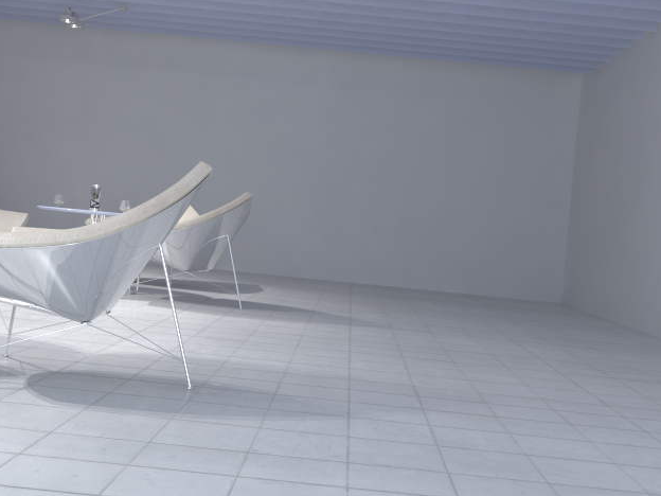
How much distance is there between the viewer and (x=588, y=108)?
32.3 feet

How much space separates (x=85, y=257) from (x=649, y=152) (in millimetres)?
5946

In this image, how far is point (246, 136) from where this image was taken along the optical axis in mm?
10354

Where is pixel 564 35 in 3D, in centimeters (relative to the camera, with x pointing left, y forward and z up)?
(-211, 842, 192)

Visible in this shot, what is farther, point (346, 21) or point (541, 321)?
point (346, 21)

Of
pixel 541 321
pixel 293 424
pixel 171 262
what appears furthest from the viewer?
pixel 541 321

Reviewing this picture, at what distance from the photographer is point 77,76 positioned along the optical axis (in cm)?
1038

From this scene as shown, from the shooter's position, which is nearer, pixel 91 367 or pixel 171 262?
pixel 91 367

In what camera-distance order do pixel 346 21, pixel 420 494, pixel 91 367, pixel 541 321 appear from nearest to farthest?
pixel 420 494
pixel 91 367
pixel 541 321
pixel 346 21

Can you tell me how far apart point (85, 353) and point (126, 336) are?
0.60 m

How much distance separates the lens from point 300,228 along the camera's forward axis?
10359 millimetres

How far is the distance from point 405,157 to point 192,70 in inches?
100

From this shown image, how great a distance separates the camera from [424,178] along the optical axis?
10318 mm

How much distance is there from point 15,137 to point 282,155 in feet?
9.77

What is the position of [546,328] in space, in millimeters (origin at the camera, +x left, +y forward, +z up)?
(-1580, 6907, -584)

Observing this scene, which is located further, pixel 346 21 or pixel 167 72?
pixel 167 72

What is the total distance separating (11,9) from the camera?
9581 millimetres

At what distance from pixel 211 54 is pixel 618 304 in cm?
513

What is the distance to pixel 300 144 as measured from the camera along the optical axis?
1034 centimetres

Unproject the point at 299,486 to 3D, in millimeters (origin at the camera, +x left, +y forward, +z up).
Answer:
(69, 2110, -529)

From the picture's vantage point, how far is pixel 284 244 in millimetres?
10370

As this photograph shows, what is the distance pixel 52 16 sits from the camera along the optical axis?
31.4 ft

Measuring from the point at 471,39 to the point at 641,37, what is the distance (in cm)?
155
